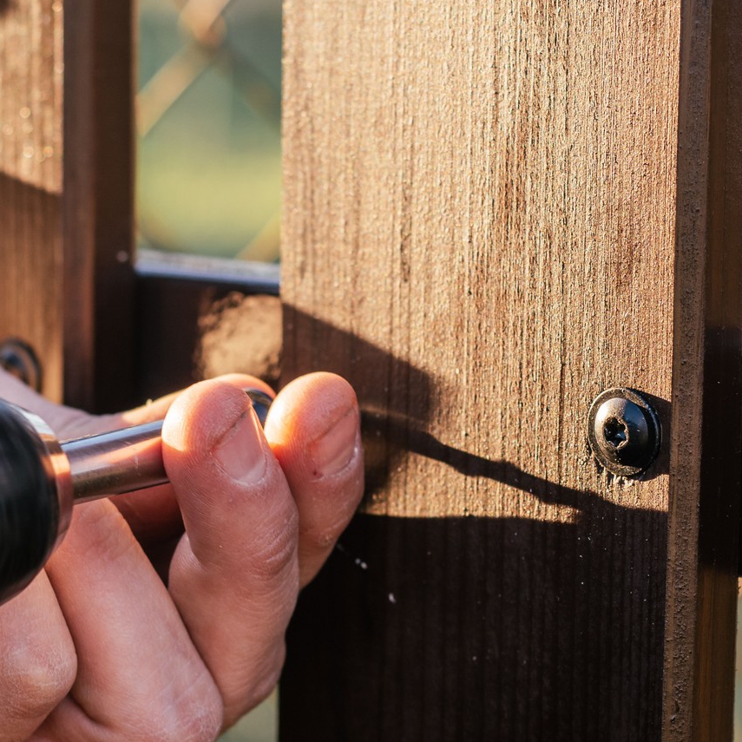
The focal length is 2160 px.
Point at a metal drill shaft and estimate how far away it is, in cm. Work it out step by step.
Pixel: (128, 456)
Endpoints: (71, 478), (272, 401)
Apparent size = √((272 - 71)² + (478 - 401)²) = 215 px
Actual size ≈ 4.5 cm
Distance from the camera = focal length · actual size / apparent size = 2160 · 4.5 / 215 = 45.2 cm
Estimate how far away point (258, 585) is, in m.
0.48
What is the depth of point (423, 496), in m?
0.49
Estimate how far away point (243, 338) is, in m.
0.54
